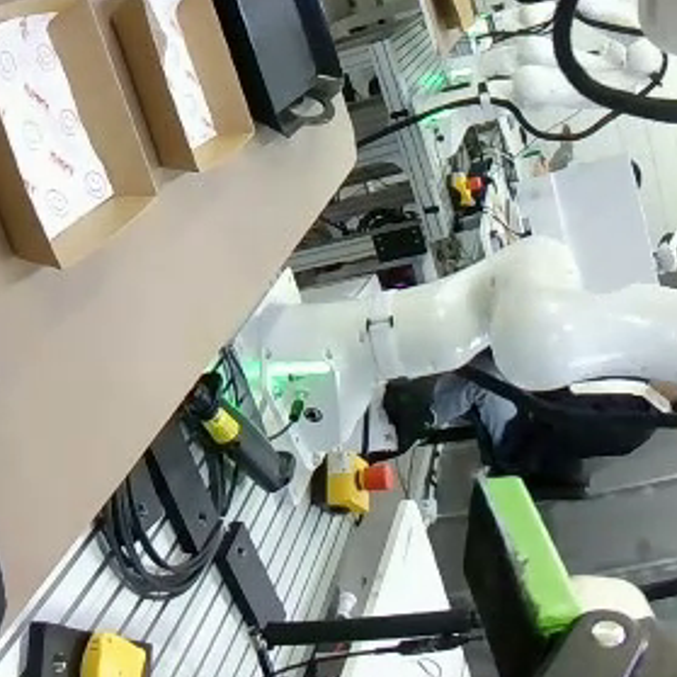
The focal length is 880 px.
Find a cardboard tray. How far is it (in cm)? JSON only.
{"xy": [76, 35], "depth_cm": 55.6}
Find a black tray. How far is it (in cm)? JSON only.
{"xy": [287, 1], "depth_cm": 100.2}
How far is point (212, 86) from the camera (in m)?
0.763
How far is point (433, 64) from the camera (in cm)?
294.4
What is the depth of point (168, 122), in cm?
63.8
